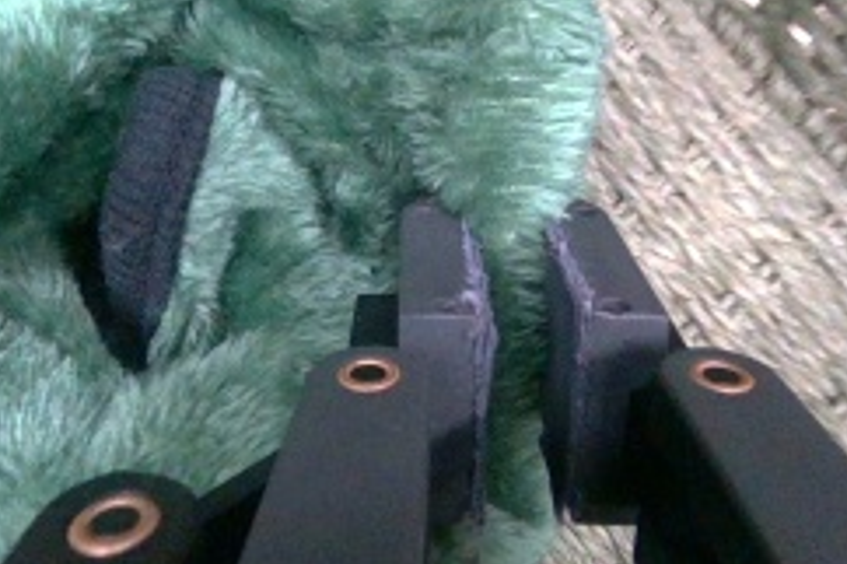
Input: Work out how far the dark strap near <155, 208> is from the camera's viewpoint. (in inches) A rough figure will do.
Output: Roughly 4 in from the viewpoint.
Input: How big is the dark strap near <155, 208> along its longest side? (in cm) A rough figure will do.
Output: Approximately 4 cm.
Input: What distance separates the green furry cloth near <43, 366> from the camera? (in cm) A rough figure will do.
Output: It's roughly 10 cm from the lens.
